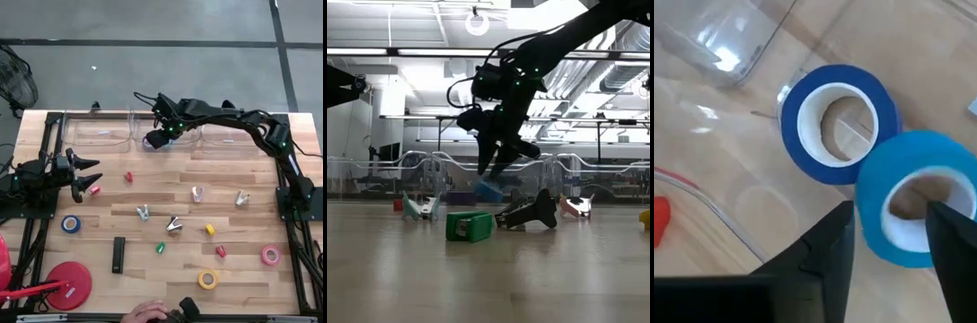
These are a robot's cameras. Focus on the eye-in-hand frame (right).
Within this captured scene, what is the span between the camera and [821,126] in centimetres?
17.9

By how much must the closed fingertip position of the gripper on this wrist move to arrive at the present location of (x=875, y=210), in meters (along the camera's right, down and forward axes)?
(-0.004, 0.001, 0.015)

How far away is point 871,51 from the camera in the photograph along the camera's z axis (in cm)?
16.7

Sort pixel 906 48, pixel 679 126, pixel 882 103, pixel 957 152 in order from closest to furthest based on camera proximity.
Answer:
pixel 957 152 < pixel 882 103 < pixel 906 48 < pixel 679 126

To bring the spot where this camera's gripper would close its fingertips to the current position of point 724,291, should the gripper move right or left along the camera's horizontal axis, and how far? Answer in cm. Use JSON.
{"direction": "left", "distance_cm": 4.0}

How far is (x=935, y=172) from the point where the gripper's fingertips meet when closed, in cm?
2.6

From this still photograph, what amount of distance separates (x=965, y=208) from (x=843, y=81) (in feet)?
0.28

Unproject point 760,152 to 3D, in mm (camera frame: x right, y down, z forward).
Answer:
(-35, -6, 199)

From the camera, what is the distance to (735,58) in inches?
8.05

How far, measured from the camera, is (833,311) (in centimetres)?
7.1

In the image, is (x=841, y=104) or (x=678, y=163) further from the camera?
(x=678, y=163)

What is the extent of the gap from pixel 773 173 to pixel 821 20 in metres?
0.10

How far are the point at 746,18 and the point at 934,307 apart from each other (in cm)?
21.4

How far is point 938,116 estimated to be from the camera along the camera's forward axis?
0.15 metres

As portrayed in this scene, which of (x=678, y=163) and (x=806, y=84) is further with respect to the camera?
(x=678, y=163)

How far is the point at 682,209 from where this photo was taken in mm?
224

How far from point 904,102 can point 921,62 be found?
24 millimetres

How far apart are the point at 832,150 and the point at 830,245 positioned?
0.361 feet

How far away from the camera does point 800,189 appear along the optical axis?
188 millimetres

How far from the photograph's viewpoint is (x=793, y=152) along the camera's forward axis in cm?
15.7

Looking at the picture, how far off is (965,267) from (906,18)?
14.1 cm

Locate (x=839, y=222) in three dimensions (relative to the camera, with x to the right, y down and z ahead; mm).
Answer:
(7, 18, 86)

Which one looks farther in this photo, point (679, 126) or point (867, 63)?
point (679, 126)

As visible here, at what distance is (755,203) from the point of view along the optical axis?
200 mm

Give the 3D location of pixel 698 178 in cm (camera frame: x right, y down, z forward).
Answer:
(-7.9, 1.2, 21.8)

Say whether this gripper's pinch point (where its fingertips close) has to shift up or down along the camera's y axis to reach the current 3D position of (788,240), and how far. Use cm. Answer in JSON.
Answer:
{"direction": "down", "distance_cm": 3.1}

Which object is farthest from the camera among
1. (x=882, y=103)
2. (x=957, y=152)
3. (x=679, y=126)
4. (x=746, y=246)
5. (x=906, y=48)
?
(x=679, y=126)
